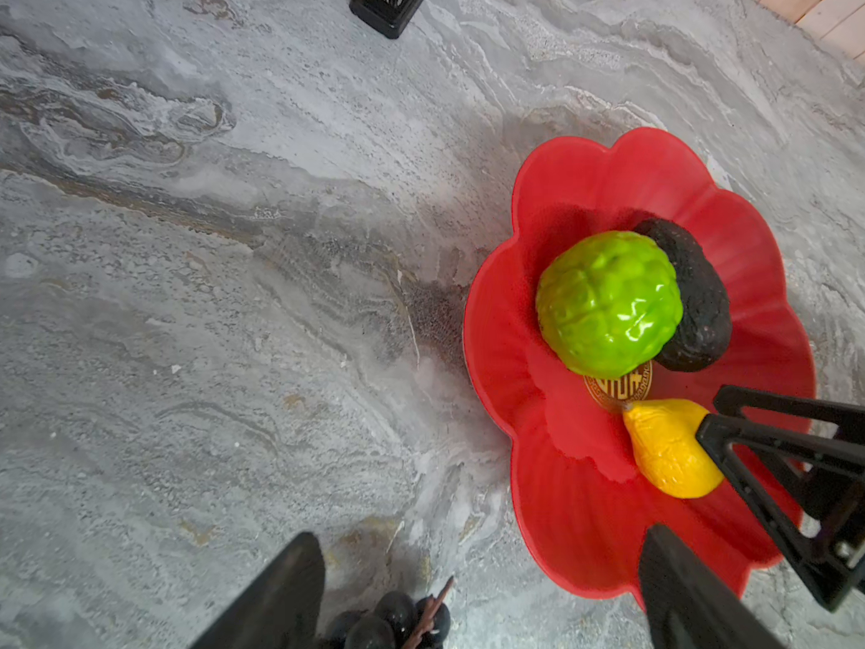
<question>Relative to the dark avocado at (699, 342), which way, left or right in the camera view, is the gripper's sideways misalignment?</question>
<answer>left</answer>
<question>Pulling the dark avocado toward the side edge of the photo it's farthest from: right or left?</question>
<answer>left</answer>
